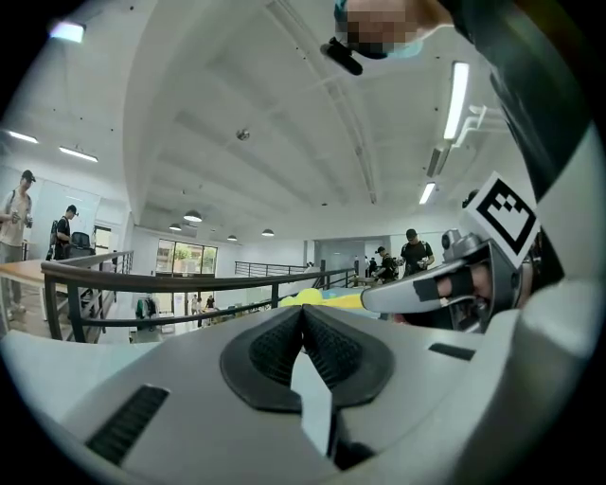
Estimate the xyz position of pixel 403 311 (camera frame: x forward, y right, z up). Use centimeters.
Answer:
(9.3, 8.3, -6.0)

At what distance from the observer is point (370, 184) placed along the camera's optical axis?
3744 millimetres

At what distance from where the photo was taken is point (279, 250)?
20.405 ft

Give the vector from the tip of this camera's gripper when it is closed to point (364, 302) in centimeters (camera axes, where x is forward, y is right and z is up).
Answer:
(1.7, 5.5, -1.2)

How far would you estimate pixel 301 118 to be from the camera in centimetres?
214.1

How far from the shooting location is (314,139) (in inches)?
104.58

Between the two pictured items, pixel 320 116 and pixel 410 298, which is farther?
pixel 320 116

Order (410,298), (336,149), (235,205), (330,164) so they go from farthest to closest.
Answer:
(235,205)
(330,164)
(336,149)
(410,298)

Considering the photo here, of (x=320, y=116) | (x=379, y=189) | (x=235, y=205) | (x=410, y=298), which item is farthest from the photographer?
(x=235, y=205)

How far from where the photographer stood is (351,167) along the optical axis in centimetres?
341.1

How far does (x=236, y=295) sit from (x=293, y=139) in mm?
6895

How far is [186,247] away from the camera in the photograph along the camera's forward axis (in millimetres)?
5460

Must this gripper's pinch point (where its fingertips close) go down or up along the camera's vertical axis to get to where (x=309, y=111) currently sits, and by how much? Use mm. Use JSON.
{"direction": "up", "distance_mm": 2222}

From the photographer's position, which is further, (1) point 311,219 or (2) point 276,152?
(1) point 311,219

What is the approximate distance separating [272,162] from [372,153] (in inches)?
95.88

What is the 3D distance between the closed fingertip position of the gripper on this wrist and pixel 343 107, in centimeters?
259.3

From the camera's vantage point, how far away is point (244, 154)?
309.2 centimetres

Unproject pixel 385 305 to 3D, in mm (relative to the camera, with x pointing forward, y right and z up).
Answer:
(107, 75, -60)

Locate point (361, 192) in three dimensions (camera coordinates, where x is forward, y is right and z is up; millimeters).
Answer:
(4660, 2126, 1571)

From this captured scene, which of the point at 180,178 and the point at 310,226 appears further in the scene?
the point at 310,226

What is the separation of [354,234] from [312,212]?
1.960 meters

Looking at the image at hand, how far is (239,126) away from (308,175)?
89.89 inches

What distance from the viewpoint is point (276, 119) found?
7.115 ft

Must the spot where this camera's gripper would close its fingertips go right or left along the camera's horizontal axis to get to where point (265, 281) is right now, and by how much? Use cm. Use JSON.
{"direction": "left", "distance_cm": 31.1}

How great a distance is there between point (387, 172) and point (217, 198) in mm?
5802

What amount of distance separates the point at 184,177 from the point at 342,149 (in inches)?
180.68

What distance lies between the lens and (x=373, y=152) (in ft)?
8.432
